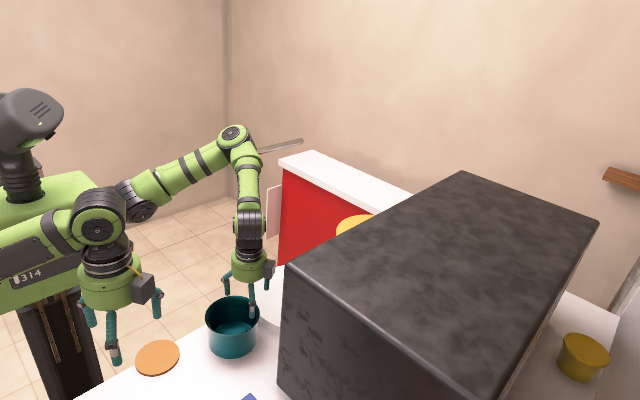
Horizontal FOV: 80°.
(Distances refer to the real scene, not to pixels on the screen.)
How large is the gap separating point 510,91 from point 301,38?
1293mm

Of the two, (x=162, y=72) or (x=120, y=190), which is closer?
(x=120, y=190)

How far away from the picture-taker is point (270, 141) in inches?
112.04

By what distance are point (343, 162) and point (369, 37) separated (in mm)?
743

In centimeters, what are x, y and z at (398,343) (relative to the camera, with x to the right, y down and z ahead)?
(11.8, 21.6, 57.1)

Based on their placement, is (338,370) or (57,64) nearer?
(338,370)

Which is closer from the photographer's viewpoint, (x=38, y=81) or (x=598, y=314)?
(x=598, y=314)

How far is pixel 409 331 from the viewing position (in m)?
0.592

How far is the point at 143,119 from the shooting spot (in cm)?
263.9

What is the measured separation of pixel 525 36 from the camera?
1.525m

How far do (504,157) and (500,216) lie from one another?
2.871ft

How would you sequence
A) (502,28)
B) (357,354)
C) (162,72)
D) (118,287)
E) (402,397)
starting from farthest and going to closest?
1. (162,72)
2. (502,28)
3. (357,354)
4. (402,397)
5. (118,287)

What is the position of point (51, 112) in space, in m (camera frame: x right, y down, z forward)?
(-0.549, -0.179, 0.776)

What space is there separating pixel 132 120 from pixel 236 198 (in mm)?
1116

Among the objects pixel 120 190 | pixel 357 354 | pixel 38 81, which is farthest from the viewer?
pixel 38 81

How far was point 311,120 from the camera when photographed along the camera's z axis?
2487 millimetres

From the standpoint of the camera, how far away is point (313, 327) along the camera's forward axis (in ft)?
2.306

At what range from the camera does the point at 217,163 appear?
100.1 centimetres

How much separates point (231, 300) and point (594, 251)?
58.65 inches

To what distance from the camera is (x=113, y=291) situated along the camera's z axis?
537 millimetres

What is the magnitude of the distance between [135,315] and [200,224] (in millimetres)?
993

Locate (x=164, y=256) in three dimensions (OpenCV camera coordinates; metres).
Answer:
(-1.084, 0.394, 2.645)

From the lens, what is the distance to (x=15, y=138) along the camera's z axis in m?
0.682
